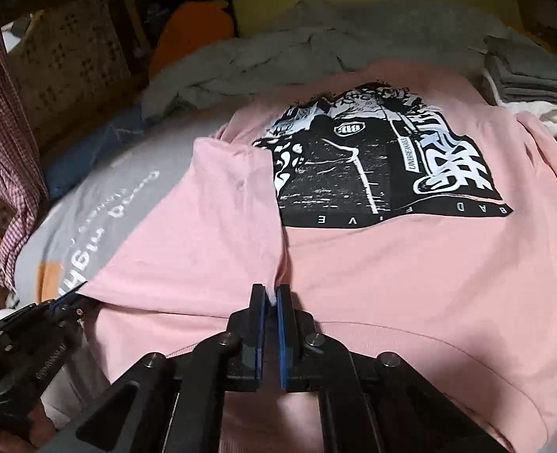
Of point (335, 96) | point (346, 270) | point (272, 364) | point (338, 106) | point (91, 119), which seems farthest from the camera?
point (91, 119)

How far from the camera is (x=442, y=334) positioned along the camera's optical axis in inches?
3.17

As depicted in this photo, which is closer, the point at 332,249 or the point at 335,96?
the point at 332,249

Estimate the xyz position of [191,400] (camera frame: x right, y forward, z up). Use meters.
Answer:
(-0.022, 0.047, -0.044)

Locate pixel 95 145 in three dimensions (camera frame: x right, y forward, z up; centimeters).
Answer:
(-53.3, 52.8, 24.1)

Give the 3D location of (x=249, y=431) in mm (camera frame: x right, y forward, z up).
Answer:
(-12, 75, -87)

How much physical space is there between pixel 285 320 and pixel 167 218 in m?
0.145

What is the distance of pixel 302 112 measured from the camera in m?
0.335

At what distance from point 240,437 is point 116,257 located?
0.569 ft

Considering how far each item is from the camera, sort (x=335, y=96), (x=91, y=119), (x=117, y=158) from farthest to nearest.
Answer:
(x=91, y=119) > (x=117, y=158) > (x=335, y=96)

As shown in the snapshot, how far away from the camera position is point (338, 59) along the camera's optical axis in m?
0.464

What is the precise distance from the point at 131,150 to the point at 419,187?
1.990ft

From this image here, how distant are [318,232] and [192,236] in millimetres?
87

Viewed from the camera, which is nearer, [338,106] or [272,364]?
[272,364]

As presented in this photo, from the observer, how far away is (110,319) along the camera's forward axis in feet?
0.439

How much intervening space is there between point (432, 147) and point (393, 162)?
5.0 centimetres

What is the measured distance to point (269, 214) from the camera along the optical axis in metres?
0.157

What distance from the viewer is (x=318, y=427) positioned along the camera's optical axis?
0.071 meters

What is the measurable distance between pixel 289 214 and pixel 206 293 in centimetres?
7.4

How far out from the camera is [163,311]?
12.9 centimetres

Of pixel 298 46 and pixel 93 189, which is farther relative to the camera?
pixel 298 46

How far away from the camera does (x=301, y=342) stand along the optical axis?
0.251 ft

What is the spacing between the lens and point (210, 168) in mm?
206
